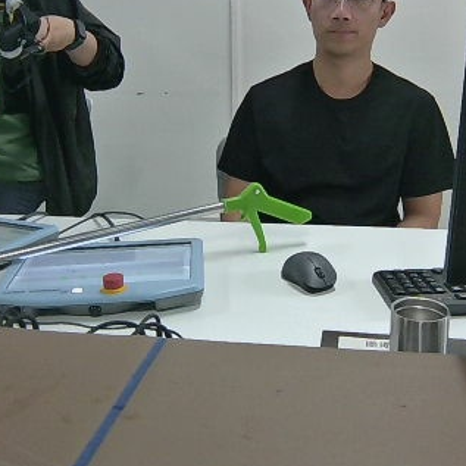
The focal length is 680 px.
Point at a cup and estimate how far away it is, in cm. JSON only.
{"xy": [419, 318], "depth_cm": 68.6}
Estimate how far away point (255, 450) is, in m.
0.483
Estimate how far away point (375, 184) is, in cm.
146.7
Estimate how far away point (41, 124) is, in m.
1.720
